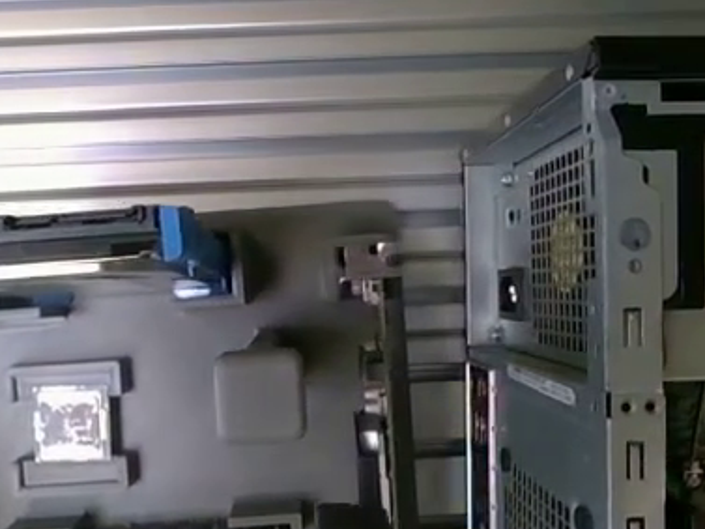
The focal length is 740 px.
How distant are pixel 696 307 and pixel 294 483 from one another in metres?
0.22

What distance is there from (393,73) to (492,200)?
3.26 inches

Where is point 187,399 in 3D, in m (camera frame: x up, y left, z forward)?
(-0.068, 0.083, 0.363)

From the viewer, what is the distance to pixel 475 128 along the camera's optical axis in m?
0.39

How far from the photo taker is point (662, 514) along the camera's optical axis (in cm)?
21.3

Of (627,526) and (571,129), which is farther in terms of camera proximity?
(571,129)

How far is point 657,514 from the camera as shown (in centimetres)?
21.3

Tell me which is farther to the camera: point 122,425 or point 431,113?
point 431,113

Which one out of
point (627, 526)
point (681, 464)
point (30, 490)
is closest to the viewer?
point (627, 526)

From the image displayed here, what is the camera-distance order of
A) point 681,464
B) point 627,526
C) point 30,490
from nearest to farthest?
point 627,526 → point 30,490 → point 681,464

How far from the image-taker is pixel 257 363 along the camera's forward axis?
0.762ft

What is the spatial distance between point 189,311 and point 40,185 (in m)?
0.10

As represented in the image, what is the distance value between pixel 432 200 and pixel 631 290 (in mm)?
179

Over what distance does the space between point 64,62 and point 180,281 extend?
0.450ft

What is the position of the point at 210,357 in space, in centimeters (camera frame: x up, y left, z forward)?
(-4.7, 7.1, 36.5)

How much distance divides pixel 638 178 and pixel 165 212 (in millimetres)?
136

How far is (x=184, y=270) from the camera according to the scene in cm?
25.6

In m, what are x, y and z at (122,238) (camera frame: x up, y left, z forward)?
(0.008, 0.070, 0.219)

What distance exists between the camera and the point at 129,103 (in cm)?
37.5

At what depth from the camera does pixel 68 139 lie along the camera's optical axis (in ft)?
1.22

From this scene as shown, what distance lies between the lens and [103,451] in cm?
34.8

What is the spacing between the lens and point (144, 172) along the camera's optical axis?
0.37 meters

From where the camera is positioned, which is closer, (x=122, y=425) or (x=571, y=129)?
(x=571, y=129)
